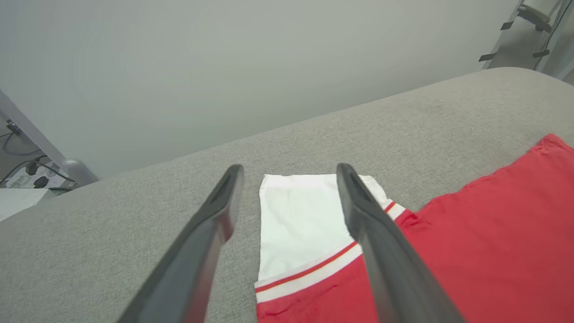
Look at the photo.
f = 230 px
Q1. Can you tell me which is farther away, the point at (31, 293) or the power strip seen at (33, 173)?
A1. The power strip seen at (33, 173).

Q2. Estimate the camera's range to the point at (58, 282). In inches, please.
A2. Roughly 7.9 in.

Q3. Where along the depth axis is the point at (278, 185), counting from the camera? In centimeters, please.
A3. Roughly 26.4 cm.

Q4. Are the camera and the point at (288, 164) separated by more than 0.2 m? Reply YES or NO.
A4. YES.

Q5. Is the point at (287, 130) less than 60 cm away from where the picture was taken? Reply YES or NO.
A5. YES.

